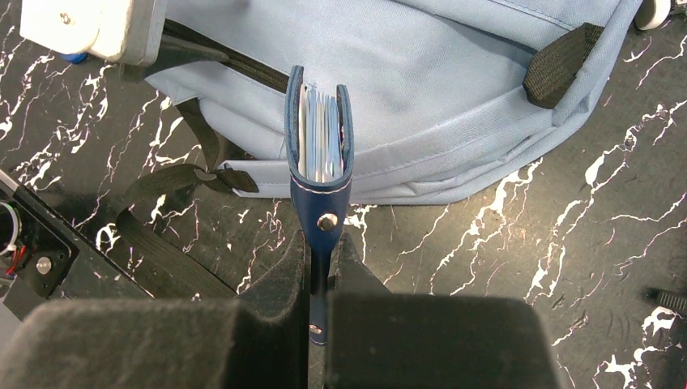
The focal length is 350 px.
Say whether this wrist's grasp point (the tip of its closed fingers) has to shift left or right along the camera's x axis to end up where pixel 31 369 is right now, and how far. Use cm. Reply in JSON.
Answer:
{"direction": "left", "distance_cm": 1.8}

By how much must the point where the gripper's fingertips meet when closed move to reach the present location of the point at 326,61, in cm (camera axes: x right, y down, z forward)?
(-0.7, -12.7, 13.2)

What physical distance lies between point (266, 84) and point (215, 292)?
214 mm

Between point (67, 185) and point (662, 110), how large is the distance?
60.7cm

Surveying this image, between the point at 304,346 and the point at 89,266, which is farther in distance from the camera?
the point at 89,266

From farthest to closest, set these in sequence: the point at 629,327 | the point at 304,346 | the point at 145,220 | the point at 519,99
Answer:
the point at 145,220
the point at 629,327
the point at 519,99
the point at 304,346

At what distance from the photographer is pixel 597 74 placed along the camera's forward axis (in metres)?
0.25

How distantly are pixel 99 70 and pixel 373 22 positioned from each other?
34.9 cm

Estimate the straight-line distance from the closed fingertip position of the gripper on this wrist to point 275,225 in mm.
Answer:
211

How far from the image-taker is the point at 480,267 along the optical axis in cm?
30.7

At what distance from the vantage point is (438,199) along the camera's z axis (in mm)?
307

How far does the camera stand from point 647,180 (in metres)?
0.28

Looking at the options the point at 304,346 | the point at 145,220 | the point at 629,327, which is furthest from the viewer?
the point at 145,220

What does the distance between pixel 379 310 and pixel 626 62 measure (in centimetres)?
37.2

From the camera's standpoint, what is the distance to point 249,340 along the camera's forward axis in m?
0.04

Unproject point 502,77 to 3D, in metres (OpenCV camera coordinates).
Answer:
(0.123, -0.094, 0.271)

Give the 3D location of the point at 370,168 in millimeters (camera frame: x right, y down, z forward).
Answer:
(20, -22, 267)

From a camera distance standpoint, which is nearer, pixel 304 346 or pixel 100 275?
pixel 304 346

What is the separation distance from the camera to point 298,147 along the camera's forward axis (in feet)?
0.34

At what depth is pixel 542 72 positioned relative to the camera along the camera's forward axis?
0.21 meters

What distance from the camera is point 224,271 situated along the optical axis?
0.36 m

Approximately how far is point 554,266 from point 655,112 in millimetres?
150

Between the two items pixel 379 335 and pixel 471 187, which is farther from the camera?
pixel 471 187

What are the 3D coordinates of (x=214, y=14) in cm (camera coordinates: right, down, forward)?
(-11.4, -16.0, 30.4)

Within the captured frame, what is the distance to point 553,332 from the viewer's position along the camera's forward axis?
0.951 feet

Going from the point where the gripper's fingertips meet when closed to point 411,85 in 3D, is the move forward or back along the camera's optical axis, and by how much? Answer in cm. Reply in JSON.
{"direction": "forward", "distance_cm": 12.7}

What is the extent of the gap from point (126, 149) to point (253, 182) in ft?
0.60
